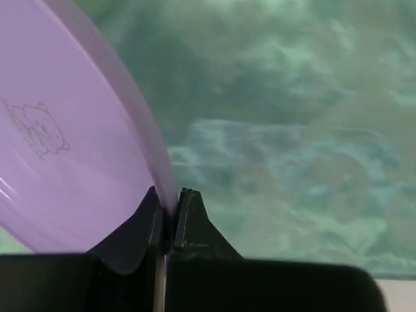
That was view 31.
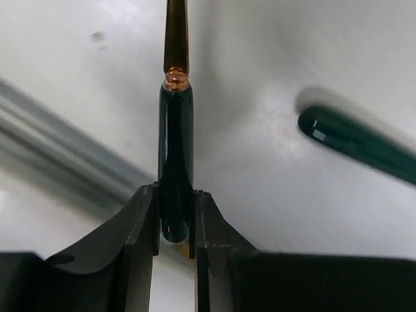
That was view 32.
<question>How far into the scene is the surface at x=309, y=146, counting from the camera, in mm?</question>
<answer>Approximately 155mm</answer>
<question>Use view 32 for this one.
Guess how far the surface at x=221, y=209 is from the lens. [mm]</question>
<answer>Approximately 186mm</answer>
